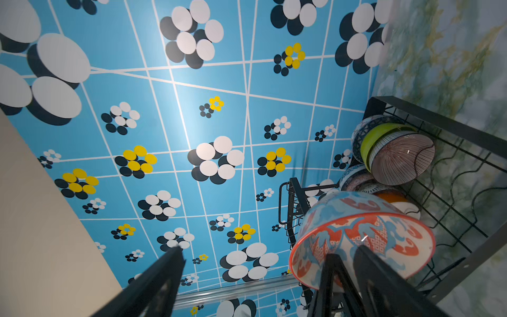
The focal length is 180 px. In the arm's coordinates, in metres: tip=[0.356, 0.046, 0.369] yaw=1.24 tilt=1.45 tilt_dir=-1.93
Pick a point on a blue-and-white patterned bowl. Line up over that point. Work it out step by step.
Blue-and-white patterned bowl: pixel (405, 240)
Spot straight below the gripper: (264, 256)
Offset right in the image ≈ -0.041 m (measured parallel to the ground, though from here the point appears right of the landing spot)
Offset up in the image ≈ -0.054 m (measured parallel to the ground, though from here the point appears above the landing spot)
Image right, in the arm's axes = (cos(yaw), sin(yaw)) = (cos(1.24), sin(1.24)) = (0.325, 0.946)
Image up, in the arm's axes = (-sin(yaw), cos(yaw)) = (-0.946, 0.325)
Move = offset right × image right + offset up × image up = -0.041 × (0.325, 0.946) + (-0.054) × (-0.946, 0.325) = (0.038, -0.056) m
New position = tip + move = (0.356, 0.046) + (0.038, -0.056) = (0.394, -0.010) m
Length of the move = √(0.038² + (-0.056)²) = 0.068 m
Lined up before the move (within 0.02 m)? 0.068 ≥ 0.02, so no
